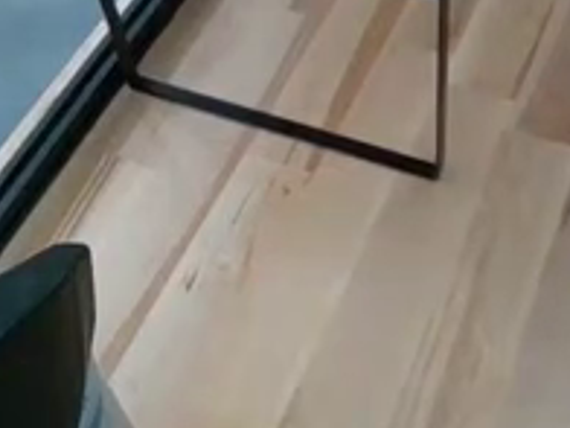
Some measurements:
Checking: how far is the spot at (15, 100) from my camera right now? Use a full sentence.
From the lens, the spot at (15, 100) is about 174.2 centimeters away.
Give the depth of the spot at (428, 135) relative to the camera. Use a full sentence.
The distance between the lens and the spot at (428, 135) is 53.6 centimeters.
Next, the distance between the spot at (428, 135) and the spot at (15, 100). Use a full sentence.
The vector from the spot at (428, 135) to the spot at (15, 100) has a length of 134.8 centimeters.
